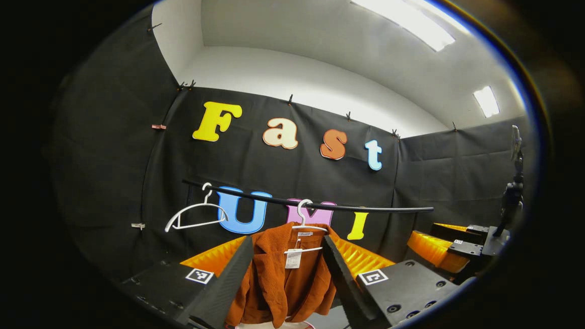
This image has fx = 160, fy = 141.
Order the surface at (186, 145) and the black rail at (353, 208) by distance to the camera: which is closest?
black rail at (353, 208)
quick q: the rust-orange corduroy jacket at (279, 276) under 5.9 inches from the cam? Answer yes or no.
no
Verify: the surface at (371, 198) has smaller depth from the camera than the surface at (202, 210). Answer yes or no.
no
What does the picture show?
A fisheye view of a gripper in front of a rust-orange garment, with hangers on a black rail and colorful letters on a black backdrop.
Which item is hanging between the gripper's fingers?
The rust-orange garment
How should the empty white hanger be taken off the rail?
Grip it near the hook and lift it up until the hook clears the rail.
